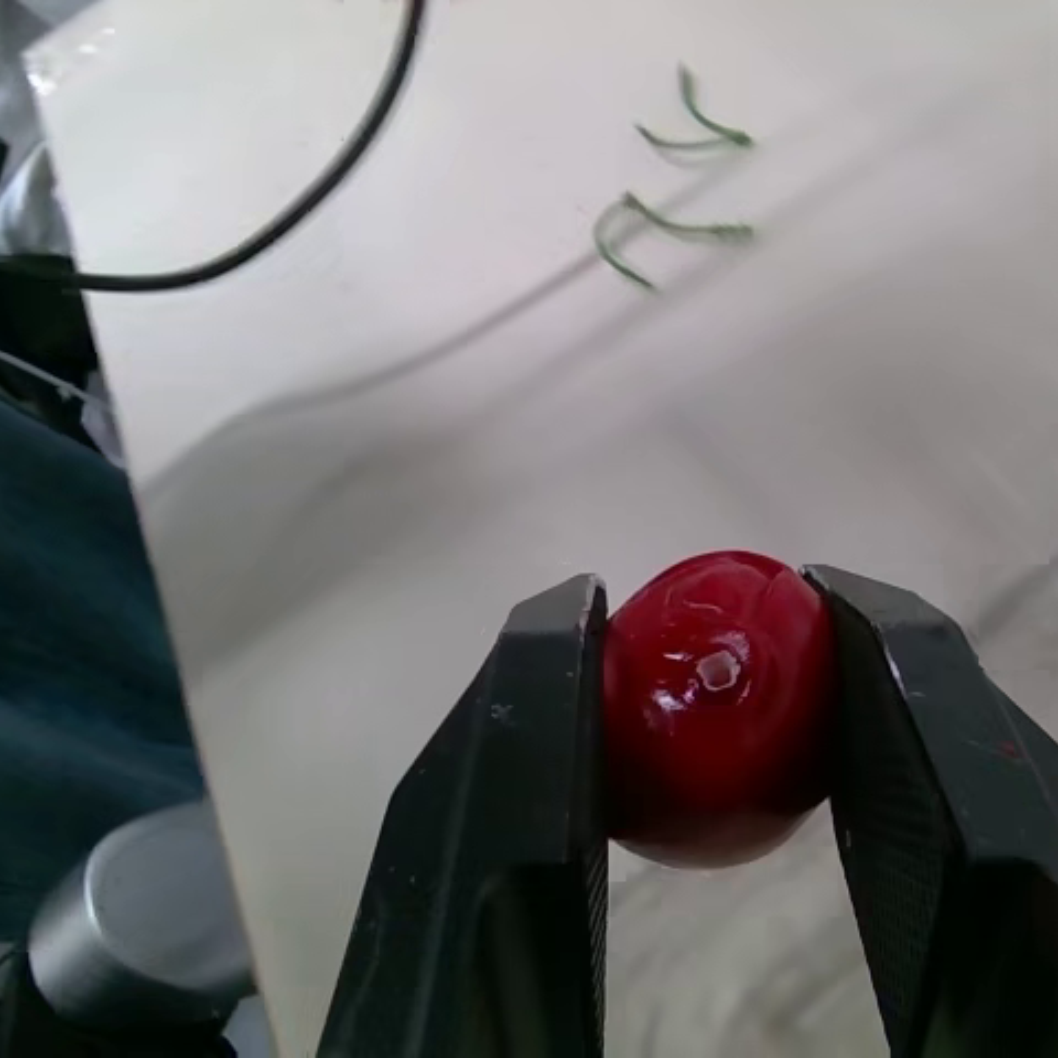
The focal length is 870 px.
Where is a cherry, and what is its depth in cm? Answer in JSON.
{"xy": [715, 706], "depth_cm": 7.6}
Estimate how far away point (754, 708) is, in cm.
7.6
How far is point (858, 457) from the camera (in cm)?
22.0
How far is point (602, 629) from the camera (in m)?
0.087
